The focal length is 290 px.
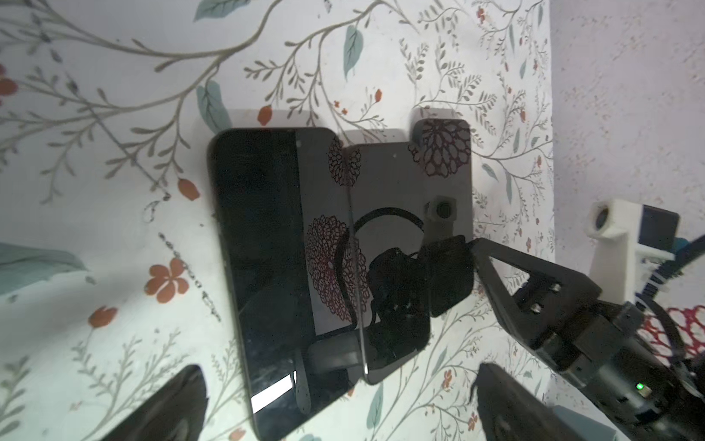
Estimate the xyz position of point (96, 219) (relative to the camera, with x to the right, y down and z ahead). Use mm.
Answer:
(-95, 0, 103)

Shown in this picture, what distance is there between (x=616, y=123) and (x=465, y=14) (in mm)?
316

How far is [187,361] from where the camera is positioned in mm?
125

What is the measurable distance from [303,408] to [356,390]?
0.045 m

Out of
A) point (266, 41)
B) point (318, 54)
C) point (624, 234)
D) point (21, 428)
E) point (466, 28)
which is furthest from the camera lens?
point (466, 28)

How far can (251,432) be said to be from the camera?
146mm

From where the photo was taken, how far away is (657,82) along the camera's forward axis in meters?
0.381

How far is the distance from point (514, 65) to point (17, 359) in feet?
1.421

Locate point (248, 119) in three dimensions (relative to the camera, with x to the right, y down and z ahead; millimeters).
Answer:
(-51, -46, 138)

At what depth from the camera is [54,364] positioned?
9.8 cm

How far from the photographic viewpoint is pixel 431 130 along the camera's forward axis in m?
0.219

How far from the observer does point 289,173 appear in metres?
0.146

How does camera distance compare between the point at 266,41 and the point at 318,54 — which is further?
the point at 318,54

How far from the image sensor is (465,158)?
25.1cm

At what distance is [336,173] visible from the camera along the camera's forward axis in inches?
6.48

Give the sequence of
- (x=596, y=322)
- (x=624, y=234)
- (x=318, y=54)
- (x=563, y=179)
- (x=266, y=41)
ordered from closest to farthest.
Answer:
(x=266, y=41), (x=318, y=54), (x=596, y=322), (x=624, y=234), (x=563, y=179)

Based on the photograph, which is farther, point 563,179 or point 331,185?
point 563,179

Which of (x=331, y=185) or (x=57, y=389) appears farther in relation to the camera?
(x=331, y=185)

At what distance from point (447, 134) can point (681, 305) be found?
17.43 inches

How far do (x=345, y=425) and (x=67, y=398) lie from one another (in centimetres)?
14.5

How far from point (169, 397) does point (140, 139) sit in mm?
89

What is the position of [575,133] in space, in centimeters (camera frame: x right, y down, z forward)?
(34.2, -12.7, 45.2)

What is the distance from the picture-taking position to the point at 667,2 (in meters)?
0.361
